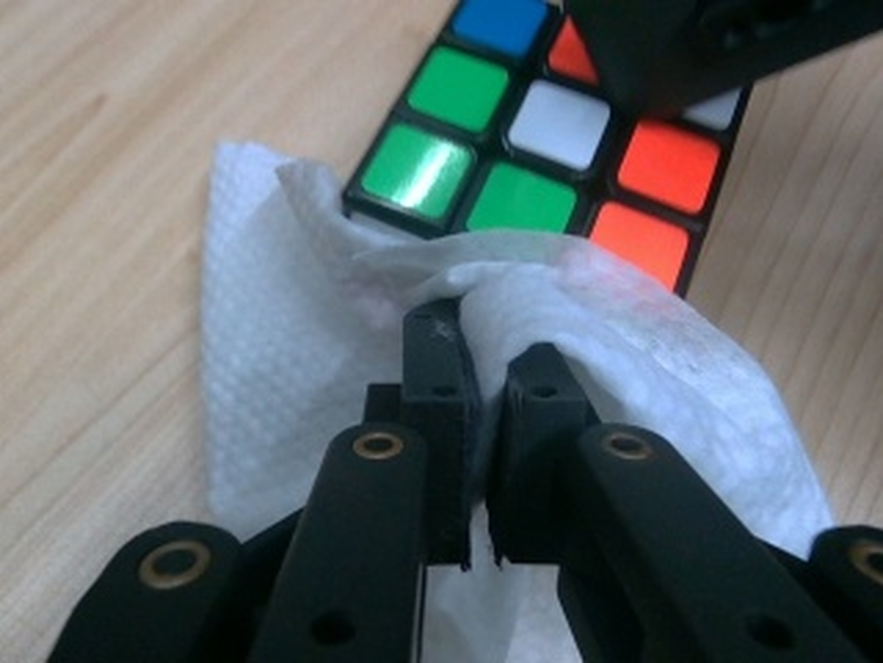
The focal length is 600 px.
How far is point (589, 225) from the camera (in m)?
0.096
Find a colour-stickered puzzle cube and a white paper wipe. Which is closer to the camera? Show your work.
Colour-stickered puzzle cube: pixel (506, 150), depth ≈ 10.0 cm
White paper wipe: pixel (315, 277), depth ≈ 12.5 cm
Depths: 10.0 < 12.5
Answer: colour-stickered puzzle cube
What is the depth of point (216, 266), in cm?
14.8
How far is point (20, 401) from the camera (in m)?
0.142
